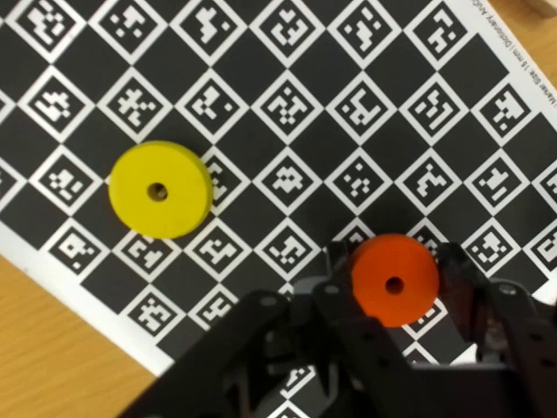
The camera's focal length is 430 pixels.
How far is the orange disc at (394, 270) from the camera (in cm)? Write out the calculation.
True span ≈ 3.7 cm
Edges: (391, 234), (399, 325)
Apparent span = √((399 − 391)² + (325 − 234)²) = 91 px
Depth = focal length × true span / apparent span = 430 × 3.7 / 91 = 17.5 cm
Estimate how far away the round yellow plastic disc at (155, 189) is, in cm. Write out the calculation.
True span ≈ 3.7 cm
Edges: (108, 189), (212, 189)
Apparent span = 212 − 108 = 104 px
Depth = focal length × true span / apparent span = 430 × 3.7 / 104 = 15.3 cm
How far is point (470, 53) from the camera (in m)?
0.159
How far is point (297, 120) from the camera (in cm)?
16.2
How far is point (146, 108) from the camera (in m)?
0.158
